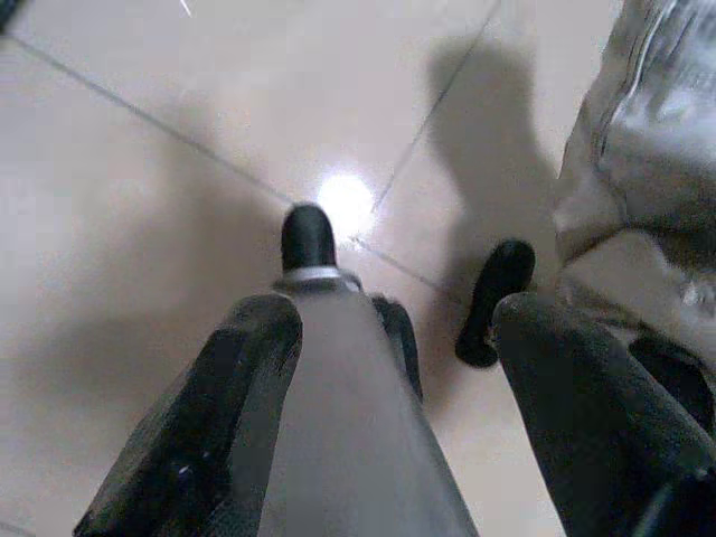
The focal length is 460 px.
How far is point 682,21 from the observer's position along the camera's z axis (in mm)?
263

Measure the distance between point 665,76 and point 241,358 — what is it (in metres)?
0.319

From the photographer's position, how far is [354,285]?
1.016 ft

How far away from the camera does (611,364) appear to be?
0.070 meters

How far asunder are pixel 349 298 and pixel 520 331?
17.8cm

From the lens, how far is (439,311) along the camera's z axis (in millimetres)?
641

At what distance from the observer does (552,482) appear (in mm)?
79

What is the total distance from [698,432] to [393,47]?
1.919ft

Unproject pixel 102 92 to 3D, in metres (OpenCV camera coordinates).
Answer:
(-0.307, -0.209, 0.539)

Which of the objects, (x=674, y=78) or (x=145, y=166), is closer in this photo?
(x=674, y=78)

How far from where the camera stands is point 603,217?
0.352 metres

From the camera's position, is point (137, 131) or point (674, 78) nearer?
point (674, 78)

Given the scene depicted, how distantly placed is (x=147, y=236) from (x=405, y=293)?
34.5cm

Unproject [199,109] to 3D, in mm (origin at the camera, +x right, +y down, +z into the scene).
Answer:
(-195, -193, 550)

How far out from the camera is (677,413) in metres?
0.062

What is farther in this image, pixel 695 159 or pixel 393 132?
pixel 393 132

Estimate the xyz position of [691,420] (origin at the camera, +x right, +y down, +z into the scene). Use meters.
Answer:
(0.046, 0.021, 0.063)

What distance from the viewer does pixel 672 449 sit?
5.8 centimetres

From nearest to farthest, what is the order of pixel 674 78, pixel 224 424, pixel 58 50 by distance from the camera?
pixel 224 424 → pixel 674 78 → pixel 58 50

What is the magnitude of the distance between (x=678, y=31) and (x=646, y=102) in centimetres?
4.0

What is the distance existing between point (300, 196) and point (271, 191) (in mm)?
37

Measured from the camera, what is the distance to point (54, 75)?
528mm

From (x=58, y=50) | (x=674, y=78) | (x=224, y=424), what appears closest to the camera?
(x=224, y=424)
